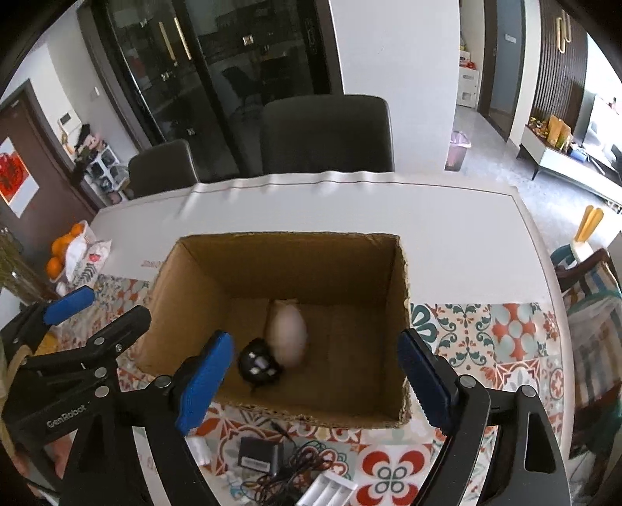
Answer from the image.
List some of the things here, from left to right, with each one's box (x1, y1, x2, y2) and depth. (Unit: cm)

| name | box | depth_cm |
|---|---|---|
| black chair | [128, 139, 199, 198] | 59.1 |
| brown cardboard box | [136, 233, 410, 428] | 27.6 |
| black chair | [221, 66, 260, 109] | 105.2 |
| black power adapter | [238, 437, 284, 476] | 20.7 |
| black chair | [261, 95, 394, 173] | 58.3 |
| beige oval object | [266, 301, 307, 368] | 27.1 |
| pink trash bin | [445, 131, 472, 172] | 130.5 |
| white plastic bag | [450, 130, 472, 149] | 133.4 |

